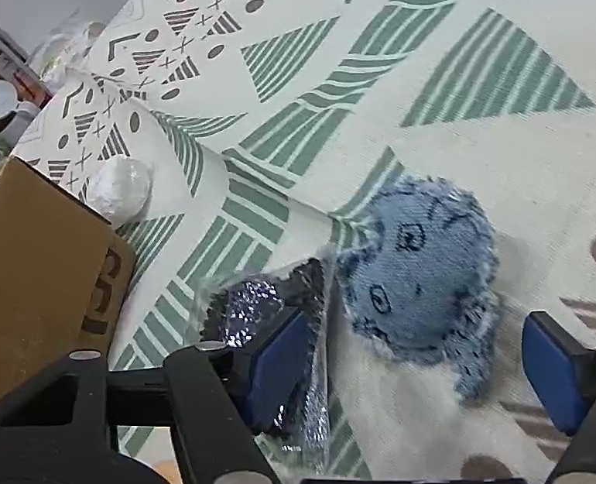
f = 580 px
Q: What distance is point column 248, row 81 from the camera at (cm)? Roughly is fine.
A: roughly 35 centimetres
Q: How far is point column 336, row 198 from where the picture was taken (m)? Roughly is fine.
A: roughly 0.24 metres
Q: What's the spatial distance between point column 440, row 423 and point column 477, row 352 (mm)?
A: roughly 29 millimetres
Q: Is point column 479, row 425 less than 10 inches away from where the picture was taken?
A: yes
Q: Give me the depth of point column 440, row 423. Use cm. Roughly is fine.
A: roughly 18 centimetres
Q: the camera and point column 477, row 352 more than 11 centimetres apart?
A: yes
